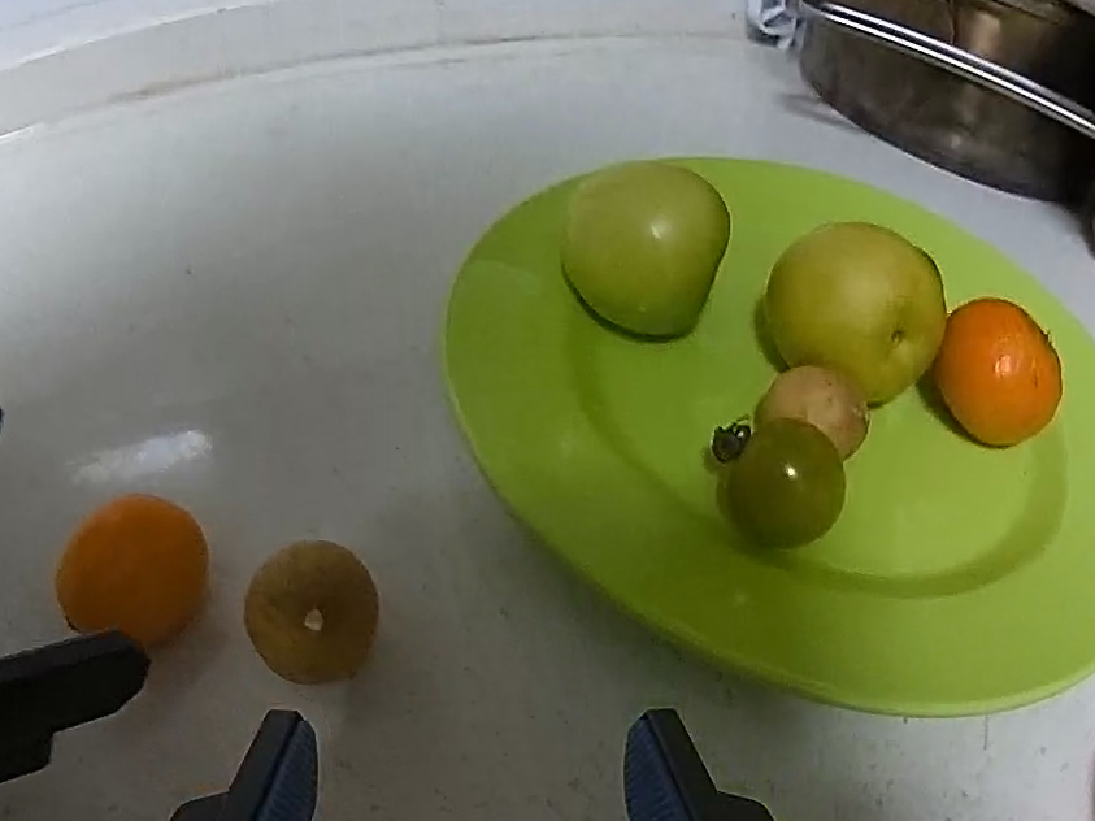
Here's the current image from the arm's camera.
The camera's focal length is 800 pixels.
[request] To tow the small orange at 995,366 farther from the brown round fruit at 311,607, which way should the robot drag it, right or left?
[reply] right
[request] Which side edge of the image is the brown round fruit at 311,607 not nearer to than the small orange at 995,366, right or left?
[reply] right
